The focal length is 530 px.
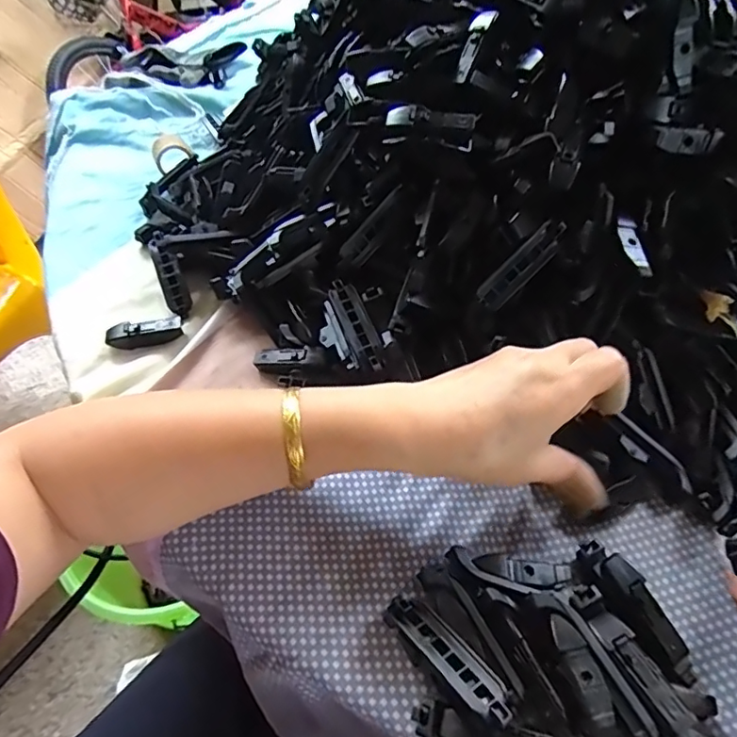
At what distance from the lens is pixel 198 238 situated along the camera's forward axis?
1.331 feet

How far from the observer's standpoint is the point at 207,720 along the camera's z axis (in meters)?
0.490

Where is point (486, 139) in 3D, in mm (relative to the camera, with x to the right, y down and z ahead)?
(77, -150, 349)

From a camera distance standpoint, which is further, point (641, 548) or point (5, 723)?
point (5, 723)

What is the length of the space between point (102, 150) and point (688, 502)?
0.597 meters

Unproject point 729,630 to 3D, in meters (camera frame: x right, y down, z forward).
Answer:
(0.186, 0.135, 0.275)

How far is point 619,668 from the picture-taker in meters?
0.234

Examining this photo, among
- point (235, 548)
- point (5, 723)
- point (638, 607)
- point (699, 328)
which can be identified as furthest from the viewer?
point (5, 723)

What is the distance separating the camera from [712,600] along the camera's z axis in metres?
0.283

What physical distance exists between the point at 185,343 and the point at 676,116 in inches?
13.72

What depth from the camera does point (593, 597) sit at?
0.831 feet

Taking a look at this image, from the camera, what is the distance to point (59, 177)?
521 millimetres

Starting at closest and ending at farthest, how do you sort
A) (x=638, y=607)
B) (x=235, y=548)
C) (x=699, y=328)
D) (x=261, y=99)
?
1. (x=638, y=607)
2. (x=235, y=548)
3. (x=699, y=328)
4. (x=261, y=99)

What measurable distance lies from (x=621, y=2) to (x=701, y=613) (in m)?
0.347

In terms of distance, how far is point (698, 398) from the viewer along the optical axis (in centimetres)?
32.5

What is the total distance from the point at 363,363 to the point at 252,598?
0.149m

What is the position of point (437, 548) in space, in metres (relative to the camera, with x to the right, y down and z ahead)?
(0.038, 0.100, 0.296)

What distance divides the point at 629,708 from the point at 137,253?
0.449 m

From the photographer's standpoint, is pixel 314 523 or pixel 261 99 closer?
pixel 314 523

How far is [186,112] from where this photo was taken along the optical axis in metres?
0.597

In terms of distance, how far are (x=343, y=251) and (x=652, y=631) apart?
0.276m

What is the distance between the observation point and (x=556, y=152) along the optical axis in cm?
31.4

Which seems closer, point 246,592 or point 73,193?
point 246,592
